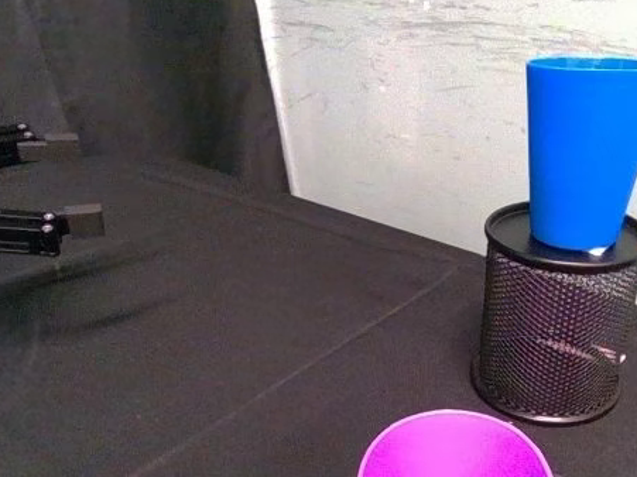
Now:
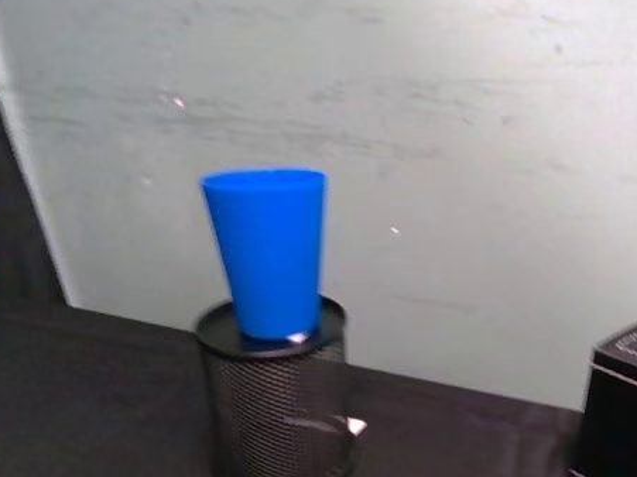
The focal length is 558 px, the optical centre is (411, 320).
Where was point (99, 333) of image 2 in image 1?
[346, 231]
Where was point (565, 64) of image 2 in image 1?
out of view
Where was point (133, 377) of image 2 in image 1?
[382, 275]
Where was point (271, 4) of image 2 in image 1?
out of view
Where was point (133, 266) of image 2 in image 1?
[358, 173]
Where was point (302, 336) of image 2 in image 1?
[601, 251]
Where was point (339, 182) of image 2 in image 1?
hidden
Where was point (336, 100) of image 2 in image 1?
[603, 1]
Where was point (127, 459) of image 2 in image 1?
[387, 351]
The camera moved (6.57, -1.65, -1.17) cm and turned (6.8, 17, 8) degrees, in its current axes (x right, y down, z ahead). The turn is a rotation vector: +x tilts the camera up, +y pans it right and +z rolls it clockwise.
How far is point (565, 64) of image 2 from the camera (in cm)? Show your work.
Same point in image 1: out of view, so can't triangulate
Depth ≈ 56.0 cm
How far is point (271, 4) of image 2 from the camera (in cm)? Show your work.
Same point in image 1: out of view, so can't triangulate
Depth ≈ 65.4 cm
